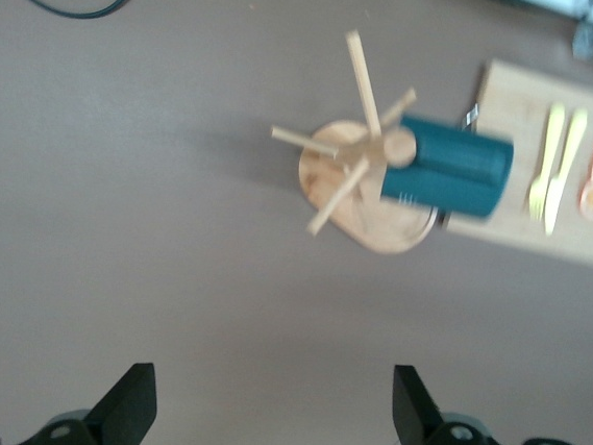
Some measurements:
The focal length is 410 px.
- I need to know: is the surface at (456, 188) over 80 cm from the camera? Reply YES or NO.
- NO
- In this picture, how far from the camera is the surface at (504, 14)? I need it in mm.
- 572 mm
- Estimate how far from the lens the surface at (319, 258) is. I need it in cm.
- 59.0 cm
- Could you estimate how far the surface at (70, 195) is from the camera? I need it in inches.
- 21.3 in
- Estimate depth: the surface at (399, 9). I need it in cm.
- 55.7 cm
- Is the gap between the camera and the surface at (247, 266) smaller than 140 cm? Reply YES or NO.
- YES
